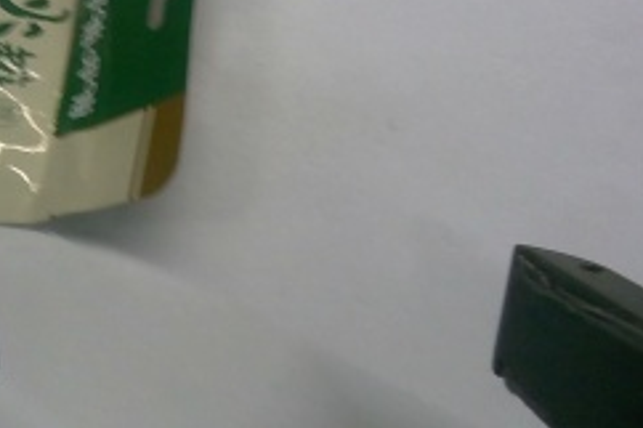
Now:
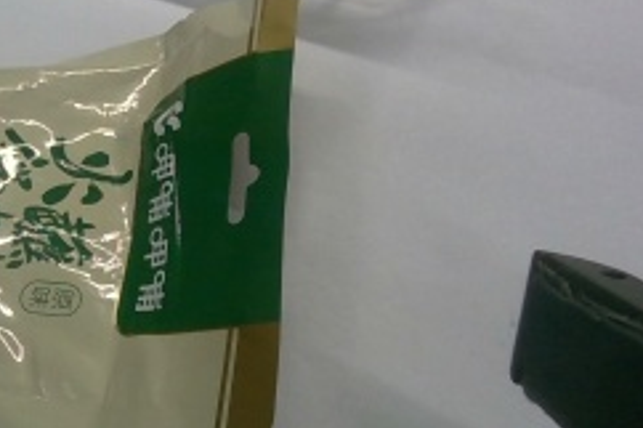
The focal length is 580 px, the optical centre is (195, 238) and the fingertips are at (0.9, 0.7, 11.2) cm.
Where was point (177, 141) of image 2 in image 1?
out of view
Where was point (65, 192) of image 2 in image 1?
[8, 28]
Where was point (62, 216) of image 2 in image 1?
[5, 46]
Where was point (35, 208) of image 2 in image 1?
out of view
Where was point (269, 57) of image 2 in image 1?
out of view
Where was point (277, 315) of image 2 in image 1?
[183, 86]
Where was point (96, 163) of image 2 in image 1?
[37, 6]
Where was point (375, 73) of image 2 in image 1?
out of view
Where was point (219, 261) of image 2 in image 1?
[139, 60]
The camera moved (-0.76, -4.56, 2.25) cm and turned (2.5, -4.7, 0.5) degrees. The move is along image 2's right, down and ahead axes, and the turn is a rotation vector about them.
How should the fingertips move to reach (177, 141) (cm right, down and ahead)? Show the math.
In image 1: out of view, so can't triangulate
Depth ~ 15.8 cm
Right of the camera = (x - centre x) * depth / focal length = (177 - 195) * 15.8 / 580 = -0.5 cm
Down from the camera = (y - centre y) * depth / focal length = (141 - 238) * 15.8 / 580 = -2.6 cm
Offset = (right, down, depth) - fingertips = (-0.5, -2.6, 15.8) - (0.9, 0.7, 11.2) = (-1.4, -3.3, 4.6) cm
Is that point where the fingertips would close? no
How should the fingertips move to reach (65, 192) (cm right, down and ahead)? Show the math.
In image 1: (8, 28)
Lens distortion: small
Corrected for the turn = (8, 28) rotated by (-2.5, 4.7, -0.5) degrees = (60, 62)
Parallax in y = 62 - 192 = -130 px
Pixels from centre = 62 - 238 = -176 px
Depth = (focal length * move down - pixels from centre * move ahead) / parallax = (580 * (-4.56) - (-176) * 2.25) / (-130) = (-2644.8 - (-396)) / (-130) = -2248.8 / (-130) = 17.3 cm
Right of the camera = (x - centre x) * depth / focal length = (65 - 195) * 17.3 / 580 = -3.9 cm
Down from the camera = (y - centre y) * depth / focal length = (192 - 238) * 17.3 / 580 = -1.4 cm
Offset = (right, down, depth) - fingertips = (-3.9, -1.4, 17.3) - (0.9, 0.7, 11.2) = (-4.8, -2.1, 6.1) cm
Is that point where the fingertips would close? no
